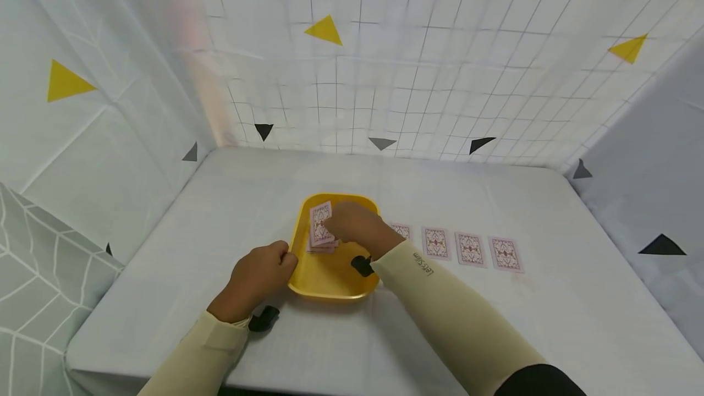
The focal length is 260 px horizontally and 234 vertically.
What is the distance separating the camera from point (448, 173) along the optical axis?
2.390 feet

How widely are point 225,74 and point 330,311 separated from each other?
60.0 centimetres

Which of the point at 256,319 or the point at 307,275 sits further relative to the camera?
the point at 307,275

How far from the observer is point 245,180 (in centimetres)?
68.3

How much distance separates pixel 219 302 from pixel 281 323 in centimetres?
12.0

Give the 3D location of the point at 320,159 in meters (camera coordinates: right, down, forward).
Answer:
(-0.070, -0.129, 0.760)

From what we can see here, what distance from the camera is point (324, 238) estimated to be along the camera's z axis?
1.601ft

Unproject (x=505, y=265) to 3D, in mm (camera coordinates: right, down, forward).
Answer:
(326, 148, 529)

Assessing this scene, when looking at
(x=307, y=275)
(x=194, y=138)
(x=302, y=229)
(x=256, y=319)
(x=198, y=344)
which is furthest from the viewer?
(x=194, y=138)

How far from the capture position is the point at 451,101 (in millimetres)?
610

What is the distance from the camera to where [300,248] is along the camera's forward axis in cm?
53.1

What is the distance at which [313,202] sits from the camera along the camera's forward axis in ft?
1.791

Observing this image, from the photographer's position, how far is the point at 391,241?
1.173ft

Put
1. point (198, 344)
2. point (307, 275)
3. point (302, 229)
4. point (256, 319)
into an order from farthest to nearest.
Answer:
point (302, 229), point (307, 275), point (256, 319), point (198, 344)

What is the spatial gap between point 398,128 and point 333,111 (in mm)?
175

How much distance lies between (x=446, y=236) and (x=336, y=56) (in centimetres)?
48.4

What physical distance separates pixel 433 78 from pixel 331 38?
0.233 m

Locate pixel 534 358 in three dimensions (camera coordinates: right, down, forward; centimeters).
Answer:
(19.2, 17.7, 26.4)

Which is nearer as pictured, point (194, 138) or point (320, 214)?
point (320, 214)

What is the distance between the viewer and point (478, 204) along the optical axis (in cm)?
65.0

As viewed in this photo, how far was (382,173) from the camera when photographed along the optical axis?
2.350ft

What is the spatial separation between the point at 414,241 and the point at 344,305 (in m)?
0.211

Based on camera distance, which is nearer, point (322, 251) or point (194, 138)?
point (322, 251)
